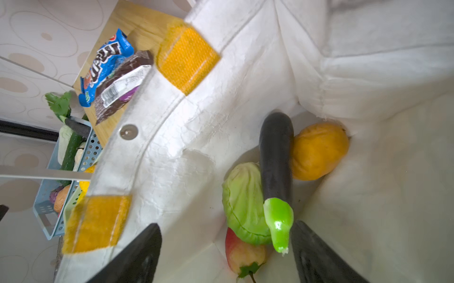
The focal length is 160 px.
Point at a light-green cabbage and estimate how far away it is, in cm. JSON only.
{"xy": [242, 203], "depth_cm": 18.4}
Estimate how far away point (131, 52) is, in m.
0.231
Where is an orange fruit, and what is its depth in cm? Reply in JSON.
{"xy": [319, 151], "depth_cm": 18.8}
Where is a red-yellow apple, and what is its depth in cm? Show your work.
Pixel: (242, 252)
Edges: (225, 247), (260, 265)
Size in pixels = sqrt((260 - 225)**2 + (265 - 247)**2) = 39 px
True size ~ 5.1 cm
Distance = focal length * true size / size in pixels = 160 * 5.1 / 39 = 20.9 cm
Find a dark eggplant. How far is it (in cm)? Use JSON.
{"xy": [276, 157], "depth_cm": 18.5}
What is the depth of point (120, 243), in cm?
13.6
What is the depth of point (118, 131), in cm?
13.2
